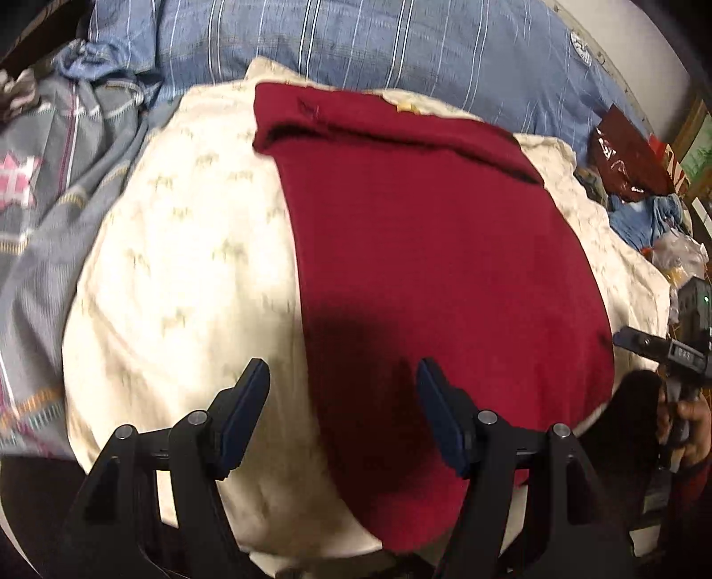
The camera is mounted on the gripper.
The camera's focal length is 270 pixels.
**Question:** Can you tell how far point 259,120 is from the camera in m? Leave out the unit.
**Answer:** 0.210

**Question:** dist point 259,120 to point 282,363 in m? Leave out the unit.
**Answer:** 0.215

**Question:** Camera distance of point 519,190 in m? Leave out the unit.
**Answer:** 0.255

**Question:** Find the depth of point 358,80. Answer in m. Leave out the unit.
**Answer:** 0.348

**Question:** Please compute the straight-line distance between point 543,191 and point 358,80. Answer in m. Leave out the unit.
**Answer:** 0.327

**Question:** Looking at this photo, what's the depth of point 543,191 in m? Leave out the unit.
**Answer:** 0.282

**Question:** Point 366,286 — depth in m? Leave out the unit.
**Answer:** 0.159

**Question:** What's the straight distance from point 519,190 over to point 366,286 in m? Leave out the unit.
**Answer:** 0.242

